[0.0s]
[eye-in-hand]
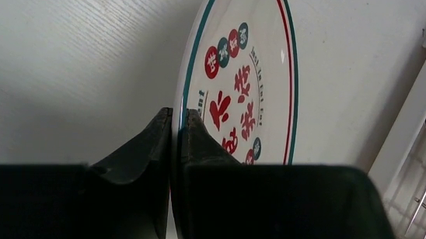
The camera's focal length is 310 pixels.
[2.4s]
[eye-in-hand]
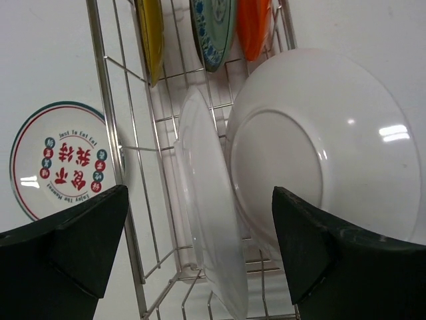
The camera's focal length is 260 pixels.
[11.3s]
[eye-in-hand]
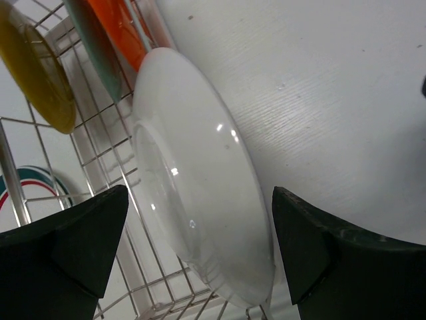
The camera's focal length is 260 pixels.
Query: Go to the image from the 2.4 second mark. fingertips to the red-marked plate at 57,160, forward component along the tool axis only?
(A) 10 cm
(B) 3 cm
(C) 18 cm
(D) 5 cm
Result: (C) 18 cm
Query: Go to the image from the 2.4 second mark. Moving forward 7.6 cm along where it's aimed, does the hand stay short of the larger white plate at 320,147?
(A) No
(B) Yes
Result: (A) No
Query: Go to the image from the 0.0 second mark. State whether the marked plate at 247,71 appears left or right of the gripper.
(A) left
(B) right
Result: (B) right
